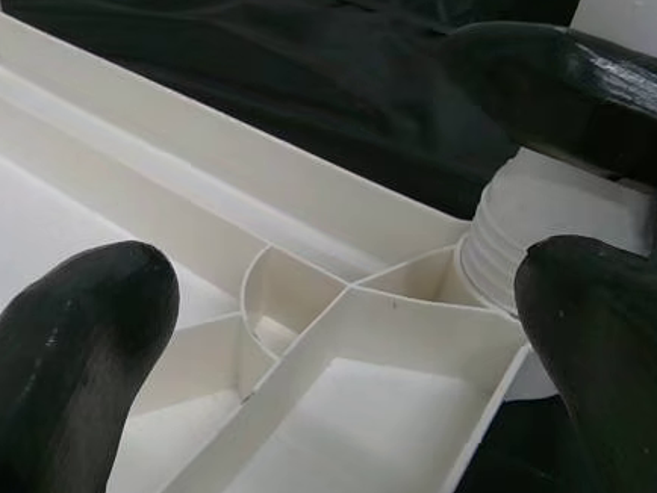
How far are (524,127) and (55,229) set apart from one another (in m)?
0.189

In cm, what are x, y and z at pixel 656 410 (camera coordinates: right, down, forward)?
(3.6, 1.8, 7.0)

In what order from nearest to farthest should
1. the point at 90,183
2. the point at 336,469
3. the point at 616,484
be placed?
the point at 616,484 < the point at 336,469 < the point at 90,183

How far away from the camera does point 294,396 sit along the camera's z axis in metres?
0.200

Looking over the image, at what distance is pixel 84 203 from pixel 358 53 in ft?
0.700

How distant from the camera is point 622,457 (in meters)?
0.076

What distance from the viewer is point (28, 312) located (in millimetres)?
68

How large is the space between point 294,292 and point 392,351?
0.039 metres

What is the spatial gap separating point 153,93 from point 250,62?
109 millimetres

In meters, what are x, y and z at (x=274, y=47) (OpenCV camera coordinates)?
(-0.035, -0.128, 0.392)

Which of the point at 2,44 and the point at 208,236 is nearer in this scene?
the point at 208,236

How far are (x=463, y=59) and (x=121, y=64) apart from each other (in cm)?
27.3

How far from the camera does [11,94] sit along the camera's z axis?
1.017 ft

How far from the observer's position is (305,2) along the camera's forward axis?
1.492 ft

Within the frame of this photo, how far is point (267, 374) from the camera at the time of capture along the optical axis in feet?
0.622

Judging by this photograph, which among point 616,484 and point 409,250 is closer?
point 616,484

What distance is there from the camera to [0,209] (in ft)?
0.831

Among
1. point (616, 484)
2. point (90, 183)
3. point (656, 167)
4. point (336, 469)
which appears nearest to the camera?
point (616, 484)

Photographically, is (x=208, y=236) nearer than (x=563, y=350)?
No

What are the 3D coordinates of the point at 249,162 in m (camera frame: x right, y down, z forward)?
(-0.035, -0.037, 0.272)

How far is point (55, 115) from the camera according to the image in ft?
1.005

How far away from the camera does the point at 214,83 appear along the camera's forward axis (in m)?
0.359

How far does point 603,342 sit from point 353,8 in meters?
0.416
